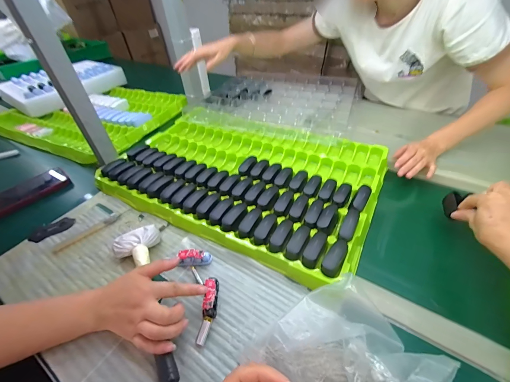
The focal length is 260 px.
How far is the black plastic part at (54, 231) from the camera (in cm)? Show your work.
Opposite edges: (28, 240), (75, 219)
Real span parallel to the image plane ≈ 10.3 cm
Apparent span = √((75 - 28)² + (240 - 219)²) = 51 px
Distance from the camera = focal length × real span / apparent span = 260 × 10.3 / 51 = 52.5 cm
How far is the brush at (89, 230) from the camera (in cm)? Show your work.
Opposite edges: (52, 252), (125, 210)
Real span parallel to the image plane ≈ 16.3 cm
Apparent span = √((125 - 52)² + (252 - 210)²) = 84 px
Distance from the camera = focal length × real span / apparent span = 260 × 16.3 / 84 = 50.5 cm
